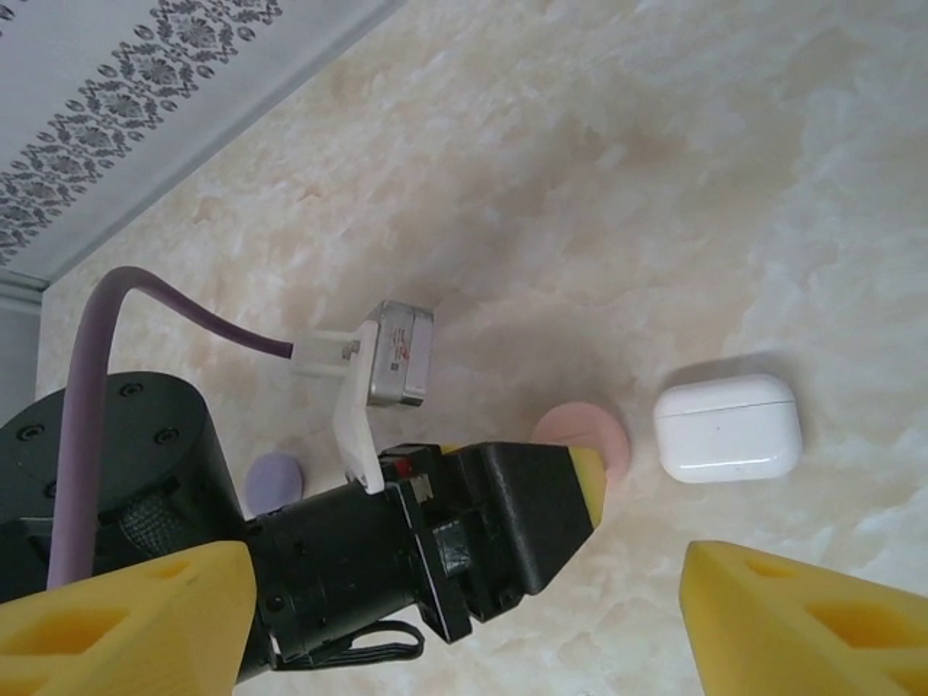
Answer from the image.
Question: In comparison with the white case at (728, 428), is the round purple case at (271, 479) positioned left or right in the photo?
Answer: Left.

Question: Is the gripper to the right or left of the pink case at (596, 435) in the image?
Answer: Left.

